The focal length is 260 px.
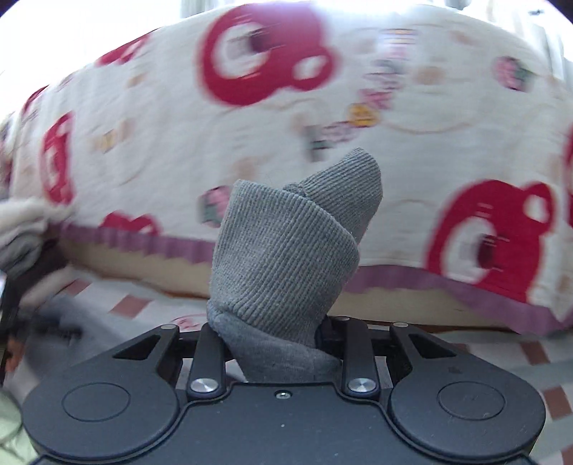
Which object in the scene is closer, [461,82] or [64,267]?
[461,82]

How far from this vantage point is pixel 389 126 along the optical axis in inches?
12.34

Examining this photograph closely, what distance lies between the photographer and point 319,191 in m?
0.090

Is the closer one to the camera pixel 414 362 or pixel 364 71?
pixel 414 362

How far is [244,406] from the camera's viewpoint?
5.0cm

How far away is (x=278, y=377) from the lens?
0.085 m

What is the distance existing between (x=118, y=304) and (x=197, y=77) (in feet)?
1.470

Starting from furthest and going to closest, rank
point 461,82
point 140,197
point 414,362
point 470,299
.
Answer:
point 140,197 > point 470,299 > point 461,82 > point 414,362

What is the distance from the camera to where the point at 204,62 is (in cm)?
33.4

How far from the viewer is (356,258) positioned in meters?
0.095

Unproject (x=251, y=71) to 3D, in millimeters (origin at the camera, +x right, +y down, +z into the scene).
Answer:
(-48, -258, 328)

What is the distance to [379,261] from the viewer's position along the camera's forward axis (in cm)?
38.6

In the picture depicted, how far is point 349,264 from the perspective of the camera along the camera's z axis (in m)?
0.094

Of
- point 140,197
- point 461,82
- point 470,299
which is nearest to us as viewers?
point 461,82

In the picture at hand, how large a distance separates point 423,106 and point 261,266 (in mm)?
351

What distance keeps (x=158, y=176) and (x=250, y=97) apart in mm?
202

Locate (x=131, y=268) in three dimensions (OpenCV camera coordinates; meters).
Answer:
(-0.333, 0.048, 0.515)

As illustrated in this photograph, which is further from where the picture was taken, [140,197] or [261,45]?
[140,197]

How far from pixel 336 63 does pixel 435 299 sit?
1.340ft

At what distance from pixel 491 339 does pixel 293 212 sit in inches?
21.07

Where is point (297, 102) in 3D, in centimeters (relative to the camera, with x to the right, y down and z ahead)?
(2.0, -19.9, 32.9)

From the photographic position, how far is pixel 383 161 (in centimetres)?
33.2

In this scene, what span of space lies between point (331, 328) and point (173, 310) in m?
0.440
